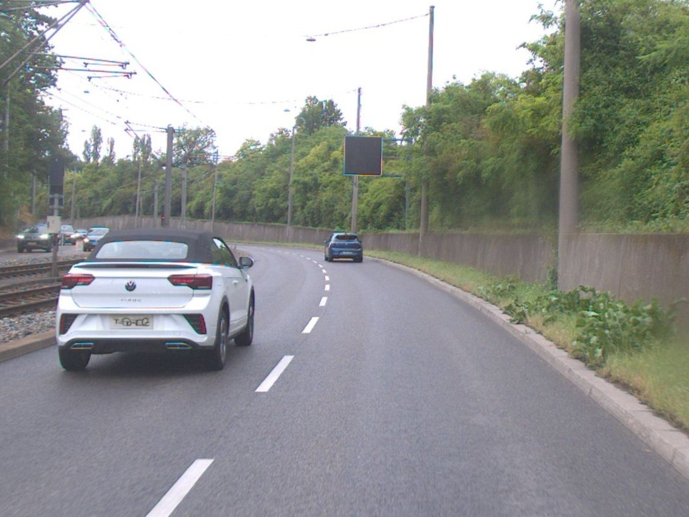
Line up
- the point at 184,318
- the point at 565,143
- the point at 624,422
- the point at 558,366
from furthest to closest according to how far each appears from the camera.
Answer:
1. the point at 565,143
2. the point at 558,366
3. the point at 184,318
4. the point at 624,422

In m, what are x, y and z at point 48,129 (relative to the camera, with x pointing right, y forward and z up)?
(-22.75, 82.27, 9.57)

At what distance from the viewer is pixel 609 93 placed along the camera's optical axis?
2034cm

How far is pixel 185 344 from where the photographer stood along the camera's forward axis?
34.5 ft

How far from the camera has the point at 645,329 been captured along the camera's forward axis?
434 inches

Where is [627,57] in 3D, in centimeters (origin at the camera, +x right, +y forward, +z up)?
(578, 2060, 392)

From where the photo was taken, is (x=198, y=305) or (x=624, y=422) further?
(x=198, y=305)

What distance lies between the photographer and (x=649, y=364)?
9.46 metres

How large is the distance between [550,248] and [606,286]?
545cm

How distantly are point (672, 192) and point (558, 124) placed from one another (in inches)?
235

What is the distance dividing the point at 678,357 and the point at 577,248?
947cm

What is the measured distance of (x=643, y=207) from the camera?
18.3 meters

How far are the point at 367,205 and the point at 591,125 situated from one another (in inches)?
2138

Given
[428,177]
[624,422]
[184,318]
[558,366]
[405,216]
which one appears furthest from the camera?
[405,216]

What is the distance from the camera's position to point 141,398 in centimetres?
1016

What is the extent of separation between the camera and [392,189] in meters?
68.3

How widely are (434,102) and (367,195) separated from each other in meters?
27.0

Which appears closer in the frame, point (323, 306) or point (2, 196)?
point (323, 306)

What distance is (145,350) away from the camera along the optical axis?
1043 cm

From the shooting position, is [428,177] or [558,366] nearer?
[558,366]

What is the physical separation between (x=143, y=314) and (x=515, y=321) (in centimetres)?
776

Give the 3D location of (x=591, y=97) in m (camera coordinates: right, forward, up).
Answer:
(4.99, 20.45, 3.10)

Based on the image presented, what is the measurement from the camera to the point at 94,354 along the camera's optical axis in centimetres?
1051
